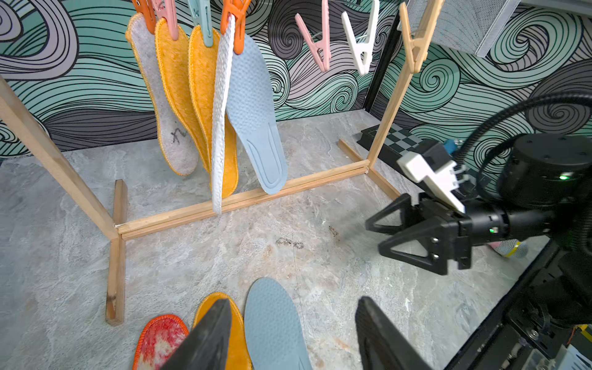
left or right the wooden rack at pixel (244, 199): Left
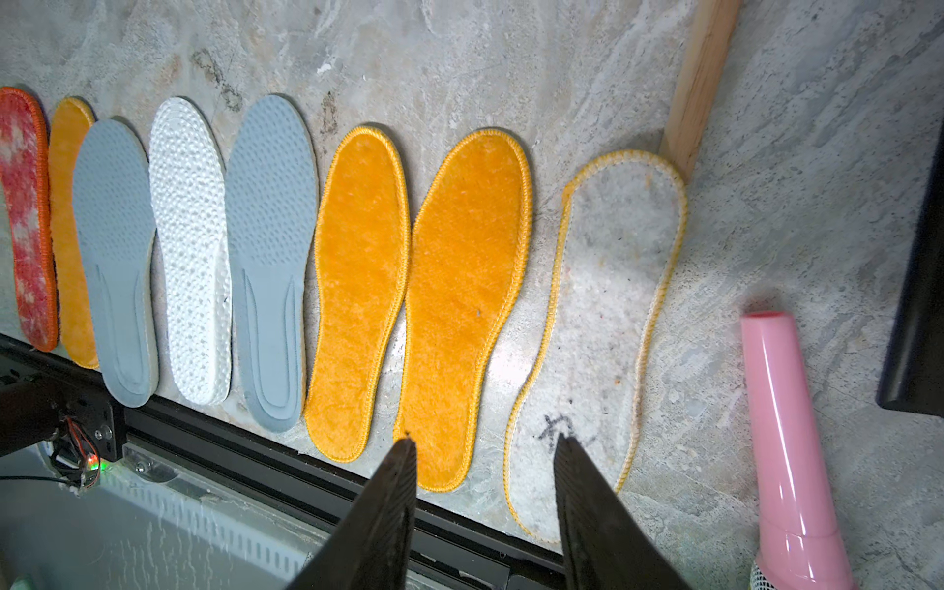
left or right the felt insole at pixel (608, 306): Right
